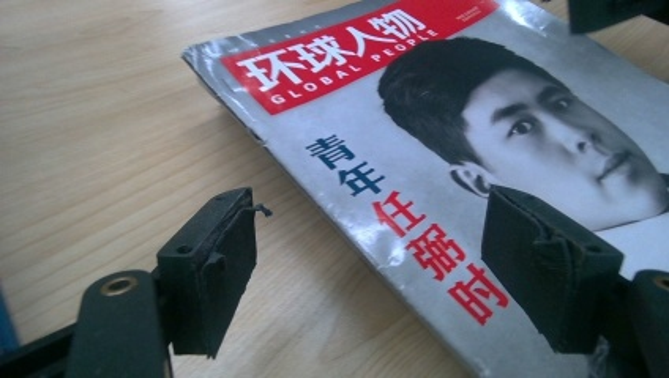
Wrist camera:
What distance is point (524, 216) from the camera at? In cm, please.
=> 8.1 cm
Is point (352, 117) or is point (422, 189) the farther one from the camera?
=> Point (352, 117)
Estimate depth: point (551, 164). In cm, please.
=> 16.7 cm
